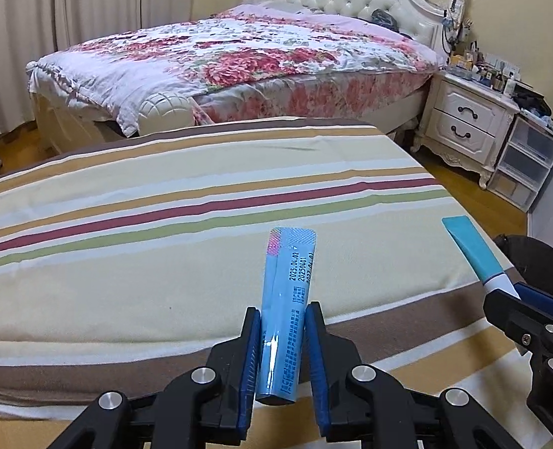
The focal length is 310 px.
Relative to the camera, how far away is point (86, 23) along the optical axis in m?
1.749

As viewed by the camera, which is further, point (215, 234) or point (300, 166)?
point (300, 166)

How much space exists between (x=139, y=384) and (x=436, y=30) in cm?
222.7

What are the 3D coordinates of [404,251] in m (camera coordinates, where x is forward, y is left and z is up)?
(0.212, -0.094, -0.019)

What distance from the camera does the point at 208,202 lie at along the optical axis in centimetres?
24.1

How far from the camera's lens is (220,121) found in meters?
0.549

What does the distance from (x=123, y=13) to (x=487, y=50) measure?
2830 millimetres

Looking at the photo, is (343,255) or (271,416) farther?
(343,255)

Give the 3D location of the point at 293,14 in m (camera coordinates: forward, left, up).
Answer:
(1.734, -0.106, 1.436)

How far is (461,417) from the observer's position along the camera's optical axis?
54 millimetres

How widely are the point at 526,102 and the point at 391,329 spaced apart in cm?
181.6

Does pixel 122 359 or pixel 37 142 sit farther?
pixel 37 142

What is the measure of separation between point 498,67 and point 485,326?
82.11 inches

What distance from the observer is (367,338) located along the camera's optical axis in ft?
0.524

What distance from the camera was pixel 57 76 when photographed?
73.7 cm

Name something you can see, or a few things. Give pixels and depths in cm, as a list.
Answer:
- blue sachet (286,314): 11.8 cm

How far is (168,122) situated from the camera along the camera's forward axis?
0.410m

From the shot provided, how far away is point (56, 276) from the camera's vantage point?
17.5cm
